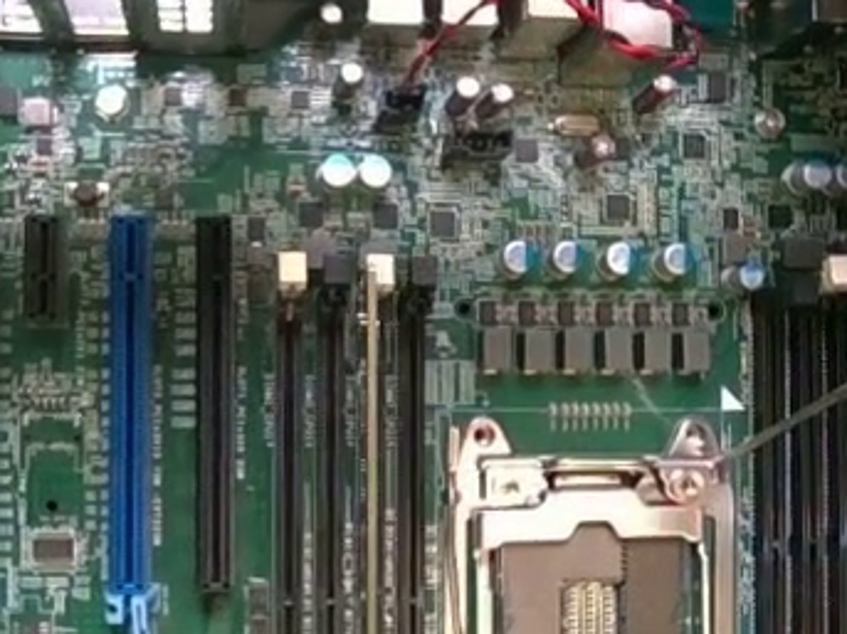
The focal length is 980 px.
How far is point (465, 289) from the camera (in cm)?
24.9
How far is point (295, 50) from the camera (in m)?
0.247
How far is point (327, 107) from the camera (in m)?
0.247
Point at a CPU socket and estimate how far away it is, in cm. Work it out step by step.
Pixel: (598, 625)
Edge pixels: (445, 615), (734, 618)
Apparent span = √((734 - 445)² + (618 - 615)²) = 289 px
Actual span ≈ 7.7 cm
Depth = focal length × actual span / apparent span = 980 × 7.7 / 289 = 26.1 cm
